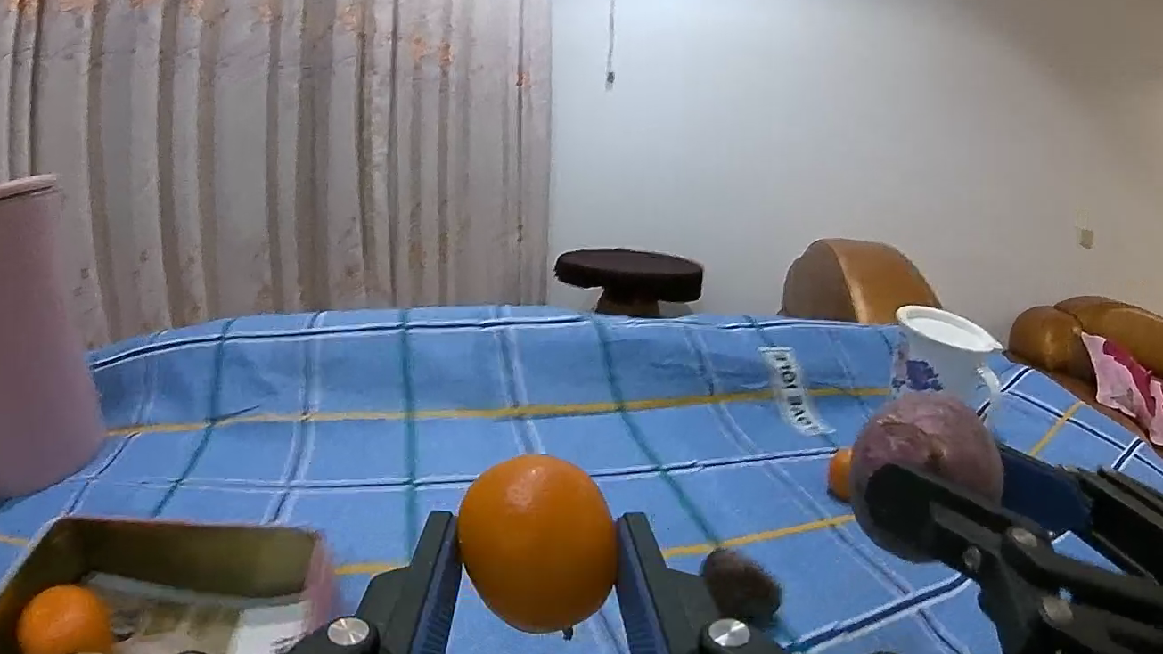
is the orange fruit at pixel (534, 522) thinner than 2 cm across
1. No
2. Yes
1
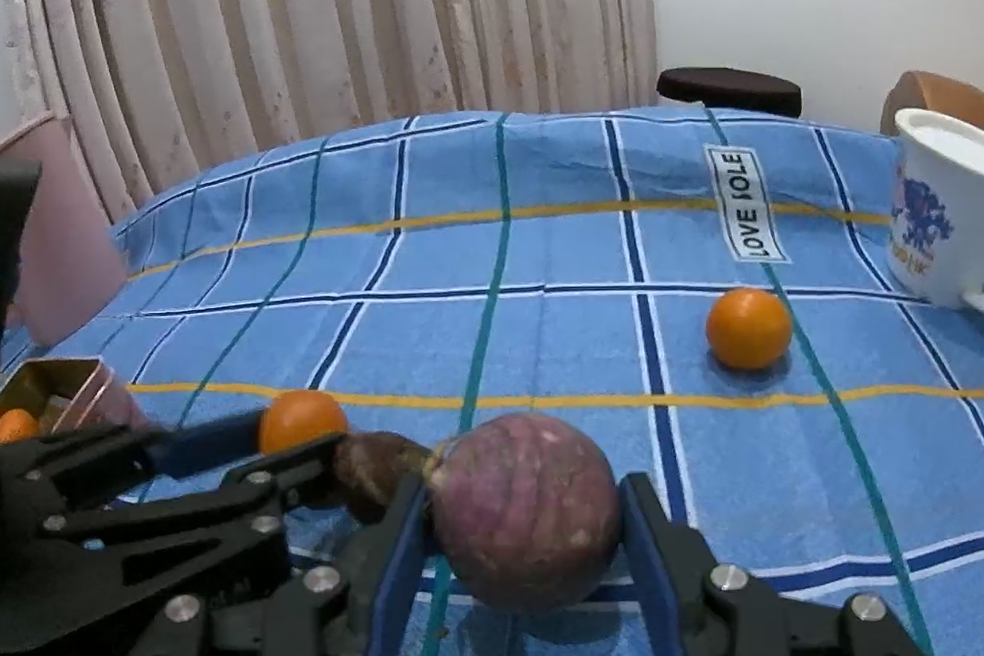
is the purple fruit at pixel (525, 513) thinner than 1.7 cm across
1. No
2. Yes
1
